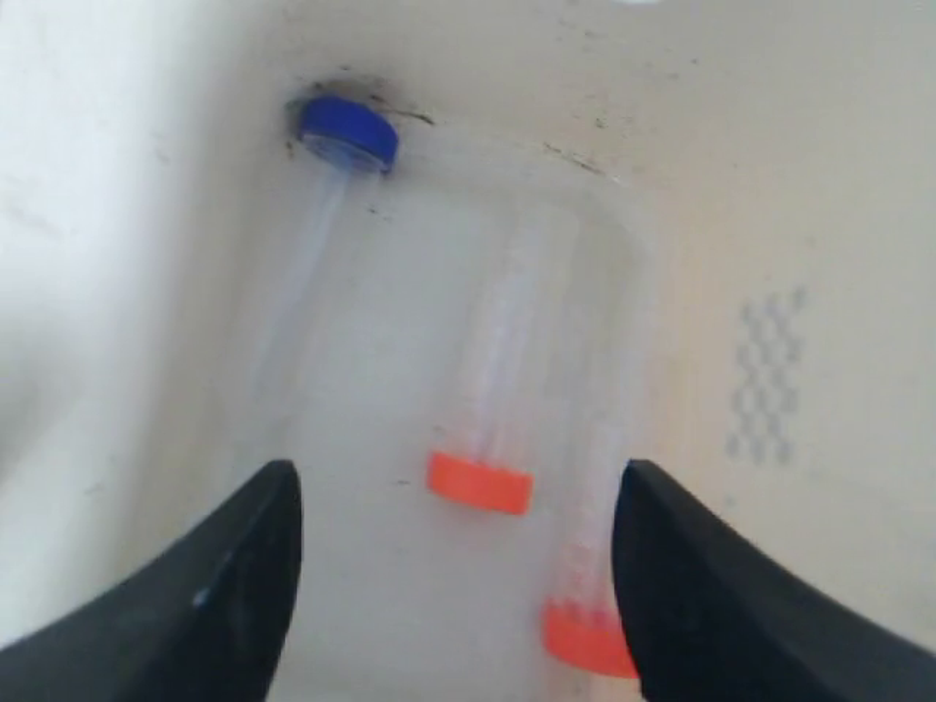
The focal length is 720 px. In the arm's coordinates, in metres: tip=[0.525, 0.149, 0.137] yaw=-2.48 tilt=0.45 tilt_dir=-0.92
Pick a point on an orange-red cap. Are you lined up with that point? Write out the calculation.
Orange-red cap: pixel (465, 481)
Going straight down, the gripper lands at: (453, 448)
Gap right in the picture ≈ 0.004 m
Gap up in the picture ≈ -0.011 m
Picture right, in the arm's axes = (cos(yaw), sin(yaw)) = (cos(-2.48), sin(-2.48)) = (-0.789, -0.614)
Picture up, in the arm's axes = (-sin(yaw), cos(yaw)) = (0.614, -0.789)
Move = gap right * picture right + gap up * picture up = 0.004 * (-0.789, -0.614) + (-0.011) * (0.614, -0.789) = (-0.010, 0.006) m
Goal = tip + move = (0.525, 0.149) + (-0.010, 0.006) = (0.515, 0.155) m
Length of the move = sqrt((-0.010)^2 + 0.006^2) = 0.012 m
Lined up (within 0.02 m)? 0.012 < 0.02, so yes
